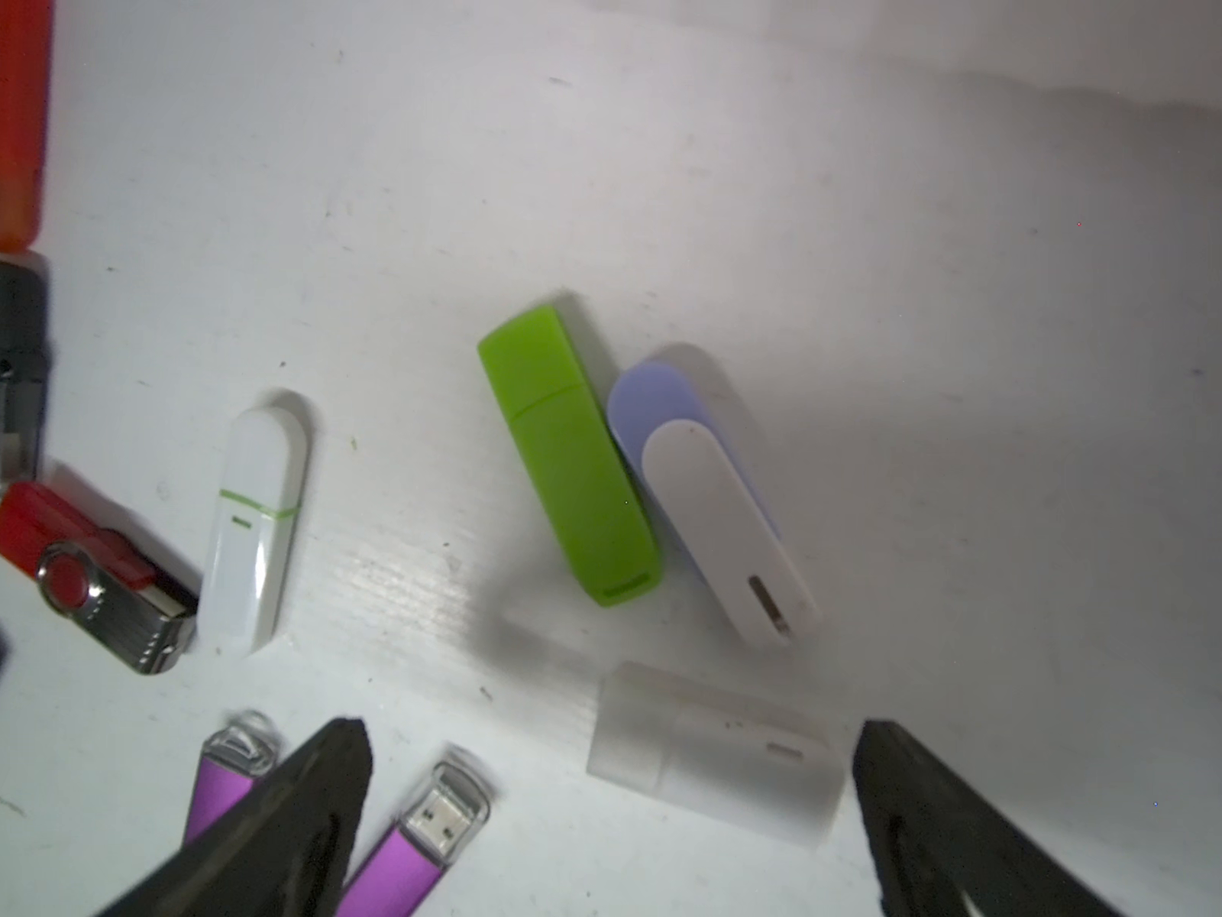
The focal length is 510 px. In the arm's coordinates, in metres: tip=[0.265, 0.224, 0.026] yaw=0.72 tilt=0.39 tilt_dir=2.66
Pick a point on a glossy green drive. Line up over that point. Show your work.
Glossy green drive: pixel (528, 354)
Where the gripper would land: (611, 688)
Offset right in the picture ~ -0.016 m
Offset up in the picture ~ 0.068 m
Picture right, in the arm's axes = (cos(yaw), sin(yaw)) = (cos(0.72), sin(0.72)) = (0.752, 0.659)
Picture up, in the arm's axes = (-sin(yaw), cos(yaw)) = (-0.659, 0.752)
Move = offset right * picture right + offset up * picture up = -0.016 * (0.752, 0.659) + 0.068 * (-0.659, 0.752) = (-0.057, 0.041) m
Goal = tip + move = (0.265, 0.224) + (-0.057, 0.041) = (0.208, 0.265) m
Distance to move = sqrt((-0.057)**2 + 0.041**2) = 0.070 m
Lined up before moving (within 0.02 m)? 0.070 >= 0.02, so no
